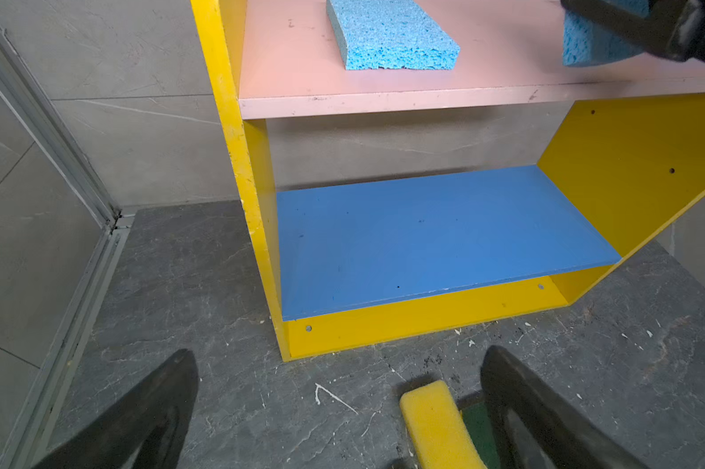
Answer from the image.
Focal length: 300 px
1. If the gripper and the plain yellow rectangular foam sponge at column 449, row 458 were listed in the camera's left-to-right order, would the plain yellow rectangular foam sponge at column 449, row 458 come last?
yes
2. Considering only the light blue sponge at column 387, row 34 and the plain yellow rectangular foam sponge at column 449, row 458, is the plain yellow rectangular foam sponge at column 449, row 458 in the background or the foreground?
the background
3. In the camera view, which side of the plain yellow rectangular foam sponge at column 449, row 458, left or right, faces toward the gripper?
left
4. If the pink board at column 505, row 30 is the target, which direction of camera turn would correct the aim, left or right?
right
